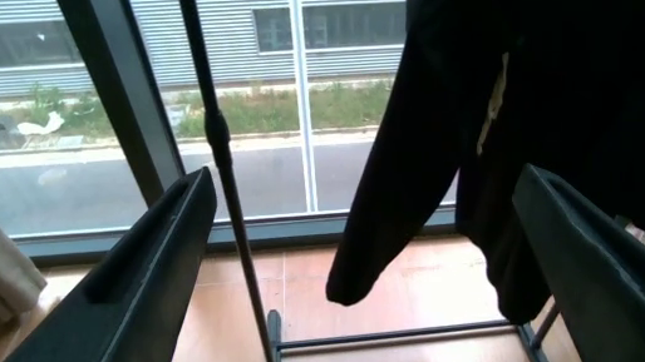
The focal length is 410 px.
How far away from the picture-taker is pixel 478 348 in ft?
3.868

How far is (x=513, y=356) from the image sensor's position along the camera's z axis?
1160 mm

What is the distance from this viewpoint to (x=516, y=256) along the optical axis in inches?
20.74

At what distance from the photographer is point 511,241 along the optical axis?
1.736 feet

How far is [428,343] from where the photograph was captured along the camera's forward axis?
1.193 m

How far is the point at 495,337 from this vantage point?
1.198 m

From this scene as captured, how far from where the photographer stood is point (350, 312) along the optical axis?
50.49 inches
